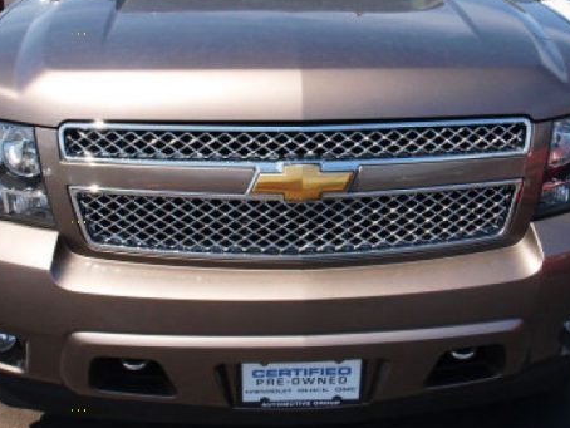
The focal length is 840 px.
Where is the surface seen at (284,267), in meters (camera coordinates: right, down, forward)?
(0.00, 0.13, 2.12)

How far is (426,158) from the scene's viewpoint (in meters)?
2.09

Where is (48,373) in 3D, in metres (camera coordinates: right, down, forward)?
(-0.61, 0.41, 2.23)

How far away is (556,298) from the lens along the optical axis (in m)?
2.18

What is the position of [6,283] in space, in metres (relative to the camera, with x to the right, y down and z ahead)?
(-0.69, 0.17, 2.14)

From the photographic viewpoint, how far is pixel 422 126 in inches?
81.8

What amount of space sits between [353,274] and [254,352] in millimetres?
310

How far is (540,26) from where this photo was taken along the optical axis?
8.39ft

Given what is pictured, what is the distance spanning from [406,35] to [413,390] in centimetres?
97

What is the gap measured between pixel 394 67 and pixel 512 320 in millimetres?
715

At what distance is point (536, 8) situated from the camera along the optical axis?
2846mm

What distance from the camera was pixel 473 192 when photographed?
7.07 feet

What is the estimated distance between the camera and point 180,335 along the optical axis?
208 centimetres

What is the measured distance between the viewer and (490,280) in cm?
212

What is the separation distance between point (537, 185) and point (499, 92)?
265 millimetres

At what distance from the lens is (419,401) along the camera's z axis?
2.26 m

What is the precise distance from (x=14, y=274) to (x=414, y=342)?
101 cm

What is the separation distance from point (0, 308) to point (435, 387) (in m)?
1.13
